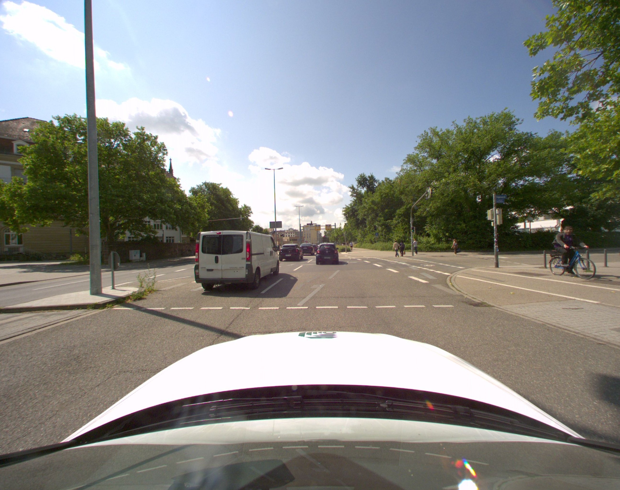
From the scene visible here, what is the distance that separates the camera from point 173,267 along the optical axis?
63.5ft

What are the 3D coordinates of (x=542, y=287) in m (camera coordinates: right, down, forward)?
(6.89, 1.30, 6.99)

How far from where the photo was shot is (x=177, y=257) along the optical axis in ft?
119

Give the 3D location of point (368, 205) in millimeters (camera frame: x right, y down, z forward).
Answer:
(9221, -6377, 39787)

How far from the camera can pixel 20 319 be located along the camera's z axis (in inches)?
189

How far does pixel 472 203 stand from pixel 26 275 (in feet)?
135

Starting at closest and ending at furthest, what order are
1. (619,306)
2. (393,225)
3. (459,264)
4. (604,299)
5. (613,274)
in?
1. (619,306)
2. (604,299)
3. (613,274)
4. (459,264)
5. (393,225)

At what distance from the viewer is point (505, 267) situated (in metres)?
11.8

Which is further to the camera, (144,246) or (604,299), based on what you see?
(144,246)

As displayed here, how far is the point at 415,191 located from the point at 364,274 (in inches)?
1039

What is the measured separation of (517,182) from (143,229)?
4811cm

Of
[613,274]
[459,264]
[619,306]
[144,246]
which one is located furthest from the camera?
[144,246]

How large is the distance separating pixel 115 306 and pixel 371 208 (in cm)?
3823

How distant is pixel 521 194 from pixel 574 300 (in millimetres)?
27685

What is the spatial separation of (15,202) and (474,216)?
45161 millimetres

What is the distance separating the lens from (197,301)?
6210mm

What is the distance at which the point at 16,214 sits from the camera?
2047 cm

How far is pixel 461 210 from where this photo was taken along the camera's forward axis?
30073 mm

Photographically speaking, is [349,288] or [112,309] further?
[349,288]

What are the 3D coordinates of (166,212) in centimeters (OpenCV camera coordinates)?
(-1587, -325, 2488)

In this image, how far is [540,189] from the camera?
82.2 ft

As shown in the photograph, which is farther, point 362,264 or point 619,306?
point 362,264

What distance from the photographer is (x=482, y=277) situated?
9.27 metres
